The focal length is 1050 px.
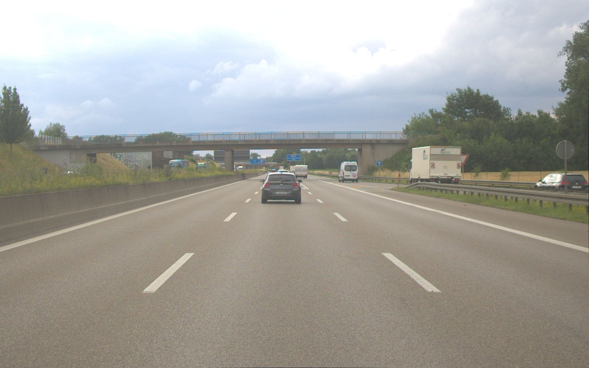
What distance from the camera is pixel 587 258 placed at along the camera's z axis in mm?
18513

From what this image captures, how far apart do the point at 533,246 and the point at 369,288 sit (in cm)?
866

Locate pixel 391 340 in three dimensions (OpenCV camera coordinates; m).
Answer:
(0.90, 1.44, 9.50)

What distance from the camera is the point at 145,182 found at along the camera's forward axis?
1773 inches

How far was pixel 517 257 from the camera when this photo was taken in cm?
1862

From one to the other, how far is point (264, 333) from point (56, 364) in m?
2.22

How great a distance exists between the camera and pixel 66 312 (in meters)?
11.2

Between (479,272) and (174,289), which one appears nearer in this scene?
(174,289)

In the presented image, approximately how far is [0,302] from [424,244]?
1136cm

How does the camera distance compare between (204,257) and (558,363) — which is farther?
(204,257)

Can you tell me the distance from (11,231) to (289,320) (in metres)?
13.0

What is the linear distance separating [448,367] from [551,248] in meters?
13.0

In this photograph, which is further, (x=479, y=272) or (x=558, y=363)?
(x=479, y=272)

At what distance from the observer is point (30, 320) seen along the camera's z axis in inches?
420

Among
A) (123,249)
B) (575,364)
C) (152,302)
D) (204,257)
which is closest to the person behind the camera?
(575,364)

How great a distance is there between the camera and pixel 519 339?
9560 millimetres

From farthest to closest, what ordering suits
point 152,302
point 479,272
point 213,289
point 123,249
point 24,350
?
point 123,249 > point 479,272 > point 213,289 > point 152,302 > point 24,350

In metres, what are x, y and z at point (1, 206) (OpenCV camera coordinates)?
(-6.06, 0.55, 21.92)

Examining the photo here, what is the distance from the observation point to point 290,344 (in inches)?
361

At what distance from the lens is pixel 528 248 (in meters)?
20.6

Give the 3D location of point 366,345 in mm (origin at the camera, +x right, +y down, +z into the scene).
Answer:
(641, 1434, 9172)

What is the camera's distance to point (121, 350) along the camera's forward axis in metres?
8.93

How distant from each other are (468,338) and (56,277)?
7.24 meters
